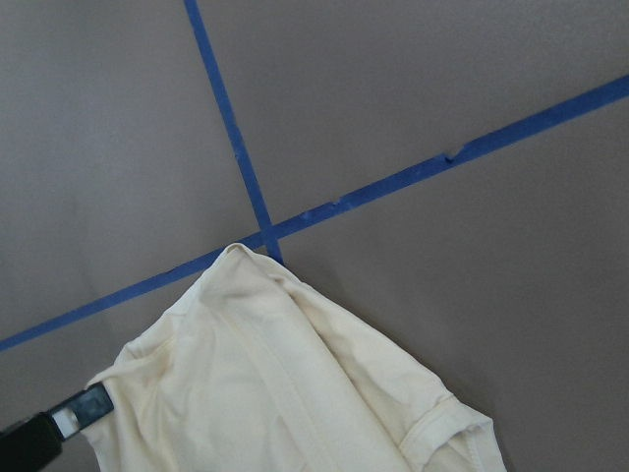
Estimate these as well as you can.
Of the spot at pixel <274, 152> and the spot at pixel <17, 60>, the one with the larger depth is the spot at pixel <17, 60>.
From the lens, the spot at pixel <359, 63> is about 28 cm away.
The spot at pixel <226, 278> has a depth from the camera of 29 cm.
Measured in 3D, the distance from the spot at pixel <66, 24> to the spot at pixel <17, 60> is 7 cm.
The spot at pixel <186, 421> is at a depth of 31 cm.
